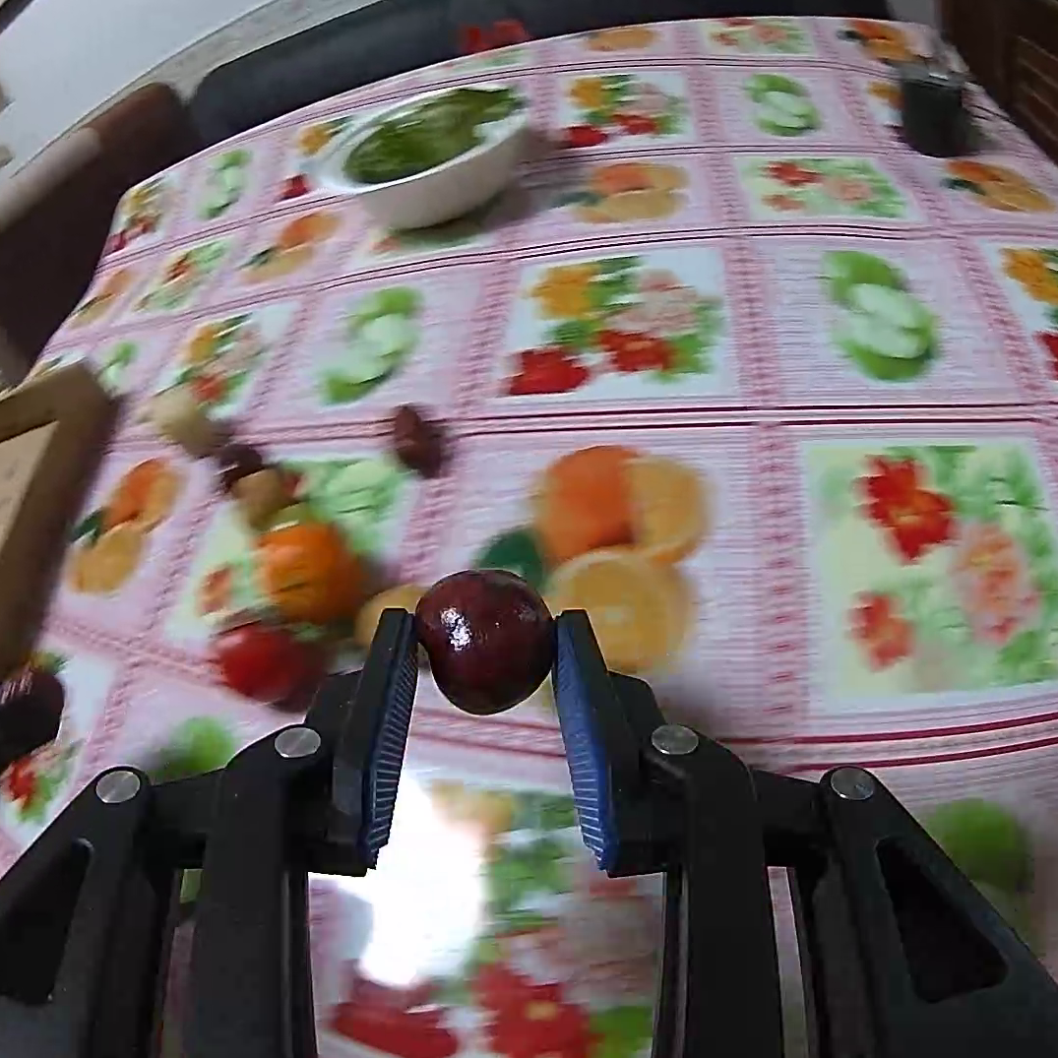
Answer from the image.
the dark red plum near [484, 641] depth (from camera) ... 11.4 cm
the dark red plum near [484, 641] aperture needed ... 2.6 cm
